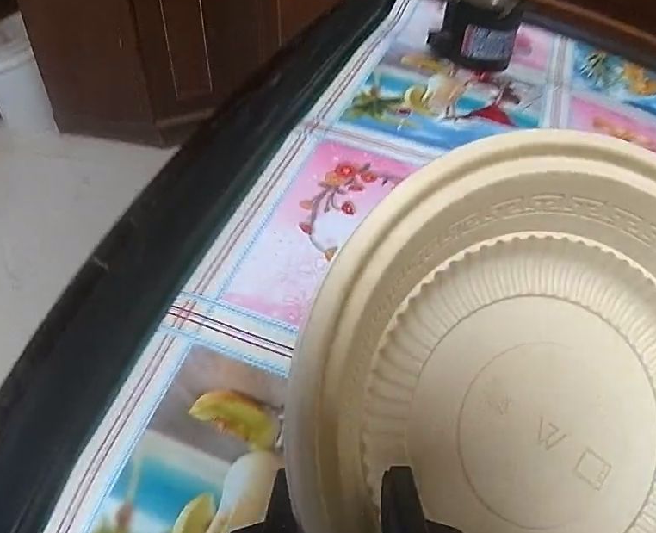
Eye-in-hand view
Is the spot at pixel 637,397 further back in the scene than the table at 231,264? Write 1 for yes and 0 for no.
0
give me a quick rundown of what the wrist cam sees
A round beige plate or shallow bowl sits on a table covered with a colourful patterned cloth, with dark gripper fingers at the bottom edge. A dark container is partly visible near the top. Brown wooden furniture and a pale floor show in the upper left.
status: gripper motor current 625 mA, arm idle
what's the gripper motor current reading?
625 mA
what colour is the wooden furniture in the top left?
It's dark brown.
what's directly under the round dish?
The dish is on a printed table covering with fruit and flower pictures.
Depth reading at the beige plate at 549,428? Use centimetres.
13.9 cm
